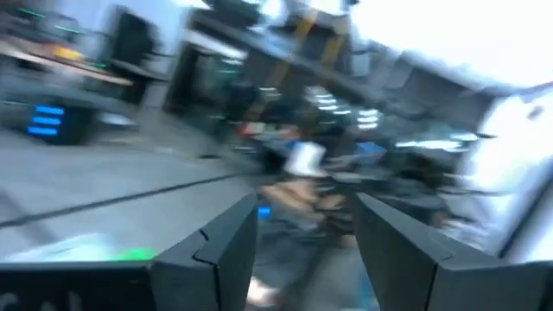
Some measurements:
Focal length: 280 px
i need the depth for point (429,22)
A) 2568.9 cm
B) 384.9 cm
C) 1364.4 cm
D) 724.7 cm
B) 384.9 cm
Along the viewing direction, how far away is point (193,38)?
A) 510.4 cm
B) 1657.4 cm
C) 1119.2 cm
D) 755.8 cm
A) 510.4 cm
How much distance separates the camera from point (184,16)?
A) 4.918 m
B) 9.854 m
A) 4.918 m
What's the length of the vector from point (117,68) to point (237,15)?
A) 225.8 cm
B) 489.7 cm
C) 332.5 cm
A) 225.8 cm
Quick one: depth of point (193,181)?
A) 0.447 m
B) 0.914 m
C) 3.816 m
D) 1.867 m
C) 3.816 m
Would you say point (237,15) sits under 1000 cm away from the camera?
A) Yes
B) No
A) Yes
